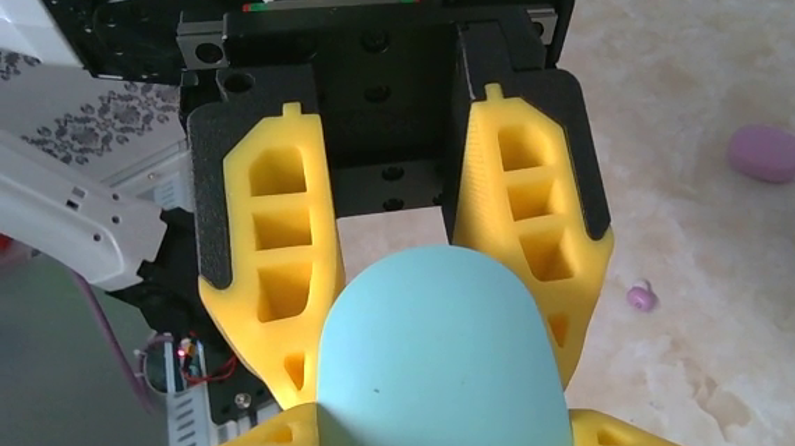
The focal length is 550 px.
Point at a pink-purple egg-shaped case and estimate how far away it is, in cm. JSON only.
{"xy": [769, 154], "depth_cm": 45.9}
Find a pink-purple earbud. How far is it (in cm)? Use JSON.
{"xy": [640, 297], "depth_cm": 43.7}
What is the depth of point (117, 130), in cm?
69.3
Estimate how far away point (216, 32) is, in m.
0.123
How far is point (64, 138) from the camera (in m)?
0.676
